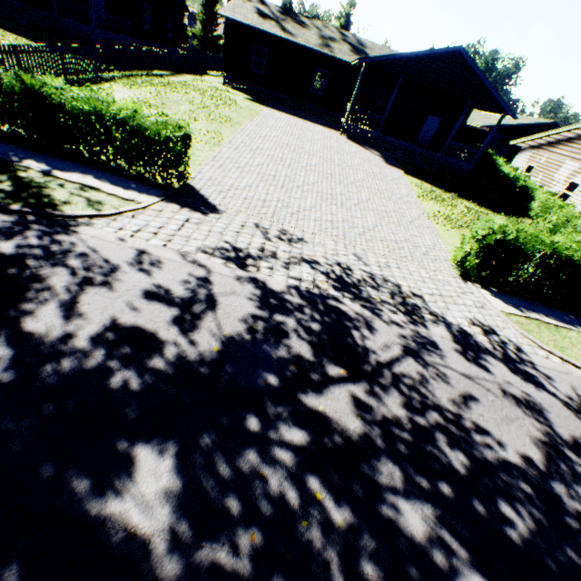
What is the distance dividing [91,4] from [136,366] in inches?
1081

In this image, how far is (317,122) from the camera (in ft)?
73.2

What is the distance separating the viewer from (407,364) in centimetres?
573

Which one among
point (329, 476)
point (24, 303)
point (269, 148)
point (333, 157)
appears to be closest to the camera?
point (329, 476)

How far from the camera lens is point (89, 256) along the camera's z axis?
5.59m

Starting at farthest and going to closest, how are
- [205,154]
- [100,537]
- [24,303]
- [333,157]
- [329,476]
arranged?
[333,157] → [205,154] → [24,303] → [329,476] → [100,537]

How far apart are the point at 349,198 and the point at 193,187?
6.50 m

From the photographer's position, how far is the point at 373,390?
4977 millimetres

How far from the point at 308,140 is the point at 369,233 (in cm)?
1021

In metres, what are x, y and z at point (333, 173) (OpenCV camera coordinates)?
(2.14, -5.78, 14.39)

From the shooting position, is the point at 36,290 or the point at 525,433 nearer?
the point at 36,290

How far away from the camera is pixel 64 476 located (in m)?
2.96

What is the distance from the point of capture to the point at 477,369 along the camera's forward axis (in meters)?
6.22

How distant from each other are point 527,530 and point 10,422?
6.48m

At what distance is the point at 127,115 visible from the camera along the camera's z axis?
7.93 m

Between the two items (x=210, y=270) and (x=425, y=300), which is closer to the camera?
(x=210, y=270)

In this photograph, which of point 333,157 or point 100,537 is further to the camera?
point 333,157

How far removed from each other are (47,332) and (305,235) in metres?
6.77

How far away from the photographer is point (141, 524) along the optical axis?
2.84m

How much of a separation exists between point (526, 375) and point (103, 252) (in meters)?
9.48

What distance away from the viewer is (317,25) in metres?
24.3

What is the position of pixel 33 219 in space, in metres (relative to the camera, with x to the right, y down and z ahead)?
(-5.30, -1.47, 5.98)

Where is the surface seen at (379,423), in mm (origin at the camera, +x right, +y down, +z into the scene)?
(1386, 2062, 4504)
